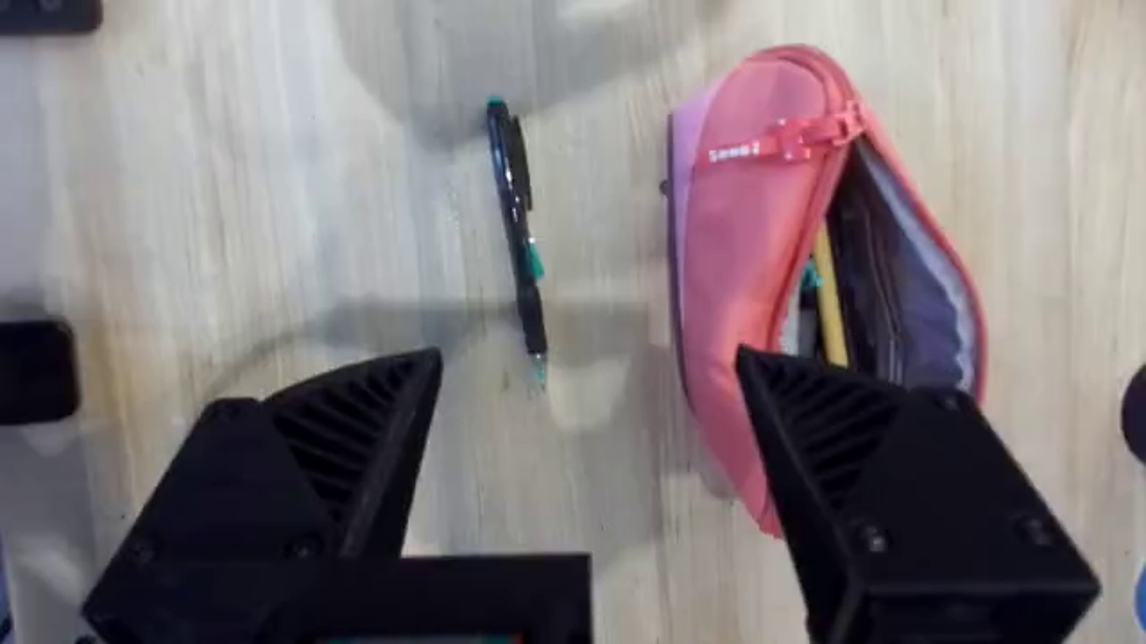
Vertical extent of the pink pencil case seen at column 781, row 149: 11.0 cm
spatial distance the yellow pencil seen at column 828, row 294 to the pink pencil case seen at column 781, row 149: 9.3 cm
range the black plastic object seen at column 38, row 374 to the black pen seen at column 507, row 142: 24.1 cm
